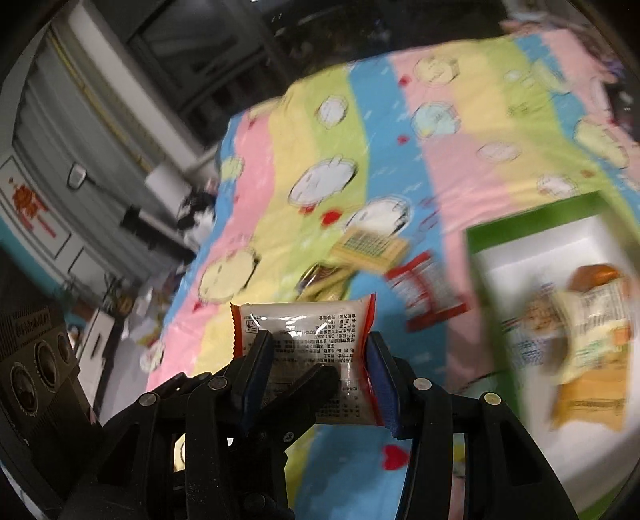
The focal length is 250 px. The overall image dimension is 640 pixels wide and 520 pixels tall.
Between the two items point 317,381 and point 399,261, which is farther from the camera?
point 399,261

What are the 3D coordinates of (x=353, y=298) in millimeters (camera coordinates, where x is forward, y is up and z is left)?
(292, -30, -42)

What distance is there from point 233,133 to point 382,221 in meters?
0.566

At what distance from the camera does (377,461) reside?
0.530 ft

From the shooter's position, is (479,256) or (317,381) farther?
(479,256)

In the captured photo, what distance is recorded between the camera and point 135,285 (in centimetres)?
190.6

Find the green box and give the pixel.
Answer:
(532, 223)

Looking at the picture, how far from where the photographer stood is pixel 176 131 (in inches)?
40.21

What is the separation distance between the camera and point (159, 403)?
6.4 cm

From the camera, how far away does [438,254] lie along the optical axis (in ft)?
0.882

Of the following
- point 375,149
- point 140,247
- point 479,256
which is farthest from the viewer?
point 140,247

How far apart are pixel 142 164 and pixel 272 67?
85.7cm

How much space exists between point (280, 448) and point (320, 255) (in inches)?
12.11

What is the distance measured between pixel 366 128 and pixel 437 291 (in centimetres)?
43.8

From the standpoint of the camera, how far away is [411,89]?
1.358 ft

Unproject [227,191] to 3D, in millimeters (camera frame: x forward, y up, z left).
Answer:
(621, 226, 248)

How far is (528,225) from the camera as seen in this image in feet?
0.564

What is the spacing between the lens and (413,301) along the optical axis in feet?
0.758
